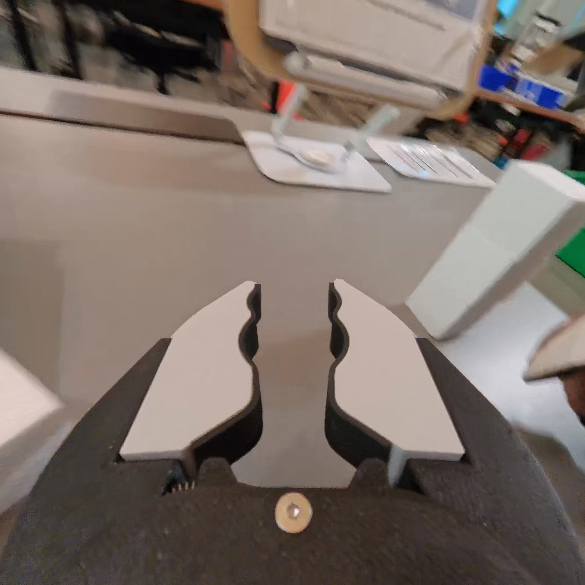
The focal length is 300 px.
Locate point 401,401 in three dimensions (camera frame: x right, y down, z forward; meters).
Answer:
(0.027, 0.027, 0.072)

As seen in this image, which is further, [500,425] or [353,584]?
[500,425]

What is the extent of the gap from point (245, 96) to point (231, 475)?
374.9 centimetres

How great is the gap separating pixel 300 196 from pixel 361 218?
9.0cm

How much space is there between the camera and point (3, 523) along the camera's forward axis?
136 mm

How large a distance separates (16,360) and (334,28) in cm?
41.6

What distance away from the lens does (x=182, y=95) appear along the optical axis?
109.84 inches

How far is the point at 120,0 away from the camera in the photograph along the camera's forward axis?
1376 millimetres

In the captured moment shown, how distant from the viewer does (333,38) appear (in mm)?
341

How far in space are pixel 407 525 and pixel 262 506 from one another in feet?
0.08

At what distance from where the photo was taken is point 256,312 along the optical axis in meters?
0.12

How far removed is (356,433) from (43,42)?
3.94 metres

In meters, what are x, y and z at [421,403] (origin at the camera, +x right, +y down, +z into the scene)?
(0.031, 0.027, 0.071)

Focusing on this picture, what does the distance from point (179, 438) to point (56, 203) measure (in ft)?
1.07

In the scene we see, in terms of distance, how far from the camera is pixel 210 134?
0.50m

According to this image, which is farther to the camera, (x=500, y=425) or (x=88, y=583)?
(x=500, y=425)

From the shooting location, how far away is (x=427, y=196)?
0.54m

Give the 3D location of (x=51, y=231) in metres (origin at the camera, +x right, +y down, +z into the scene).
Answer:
(-0.206, -0.052, 0.272)

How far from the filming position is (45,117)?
1.361ft

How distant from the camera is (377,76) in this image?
377 millimetres
